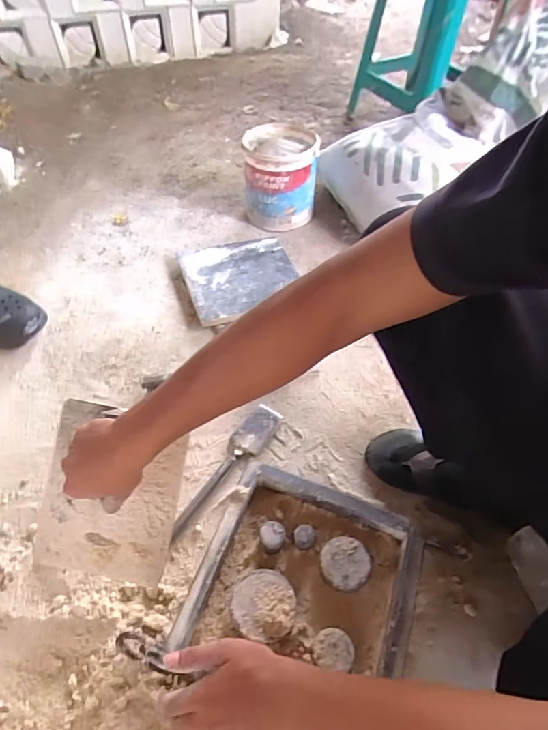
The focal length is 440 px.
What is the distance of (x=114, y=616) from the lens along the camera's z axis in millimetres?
548

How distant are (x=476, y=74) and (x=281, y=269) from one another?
1.882 feet

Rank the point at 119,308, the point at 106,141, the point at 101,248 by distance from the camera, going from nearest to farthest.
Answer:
1. the point at 119,308
2. the point at 101,248
3. the point at 106,141

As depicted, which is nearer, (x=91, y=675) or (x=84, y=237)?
(x=91, y=675)

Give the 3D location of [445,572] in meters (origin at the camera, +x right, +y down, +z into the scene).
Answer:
(0.243, 0.296, 0.626)

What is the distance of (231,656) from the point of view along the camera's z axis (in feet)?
1.362

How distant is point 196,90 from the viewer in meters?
1.680

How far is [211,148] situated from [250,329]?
1.202m

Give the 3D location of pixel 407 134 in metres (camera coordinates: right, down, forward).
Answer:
(0.307, -0.533, 1.034)

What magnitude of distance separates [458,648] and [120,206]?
1167 mm

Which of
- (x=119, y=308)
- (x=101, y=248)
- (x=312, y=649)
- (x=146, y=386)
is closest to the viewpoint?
(x=312, y=649)

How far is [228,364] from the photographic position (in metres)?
0.372

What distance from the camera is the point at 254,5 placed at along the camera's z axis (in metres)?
2.157

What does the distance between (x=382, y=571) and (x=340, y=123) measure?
157.6 cm

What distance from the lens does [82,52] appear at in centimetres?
172.1

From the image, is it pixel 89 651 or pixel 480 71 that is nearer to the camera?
pixel 89 651

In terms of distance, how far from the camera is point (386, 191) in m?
1.010

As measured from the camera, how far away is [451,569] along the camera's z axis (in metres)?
0.627

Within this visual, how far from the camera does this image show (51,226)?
1057 mm

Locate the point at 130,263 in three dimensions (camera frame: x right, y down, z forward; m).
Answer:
(-0.336, -0.237, 1.005)

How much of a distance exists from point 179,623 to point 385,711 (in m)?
0.245

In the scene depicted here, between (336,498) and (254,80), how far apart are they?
1750 mm

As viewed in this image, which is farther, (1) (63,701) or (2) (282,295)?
(1) (63,701)
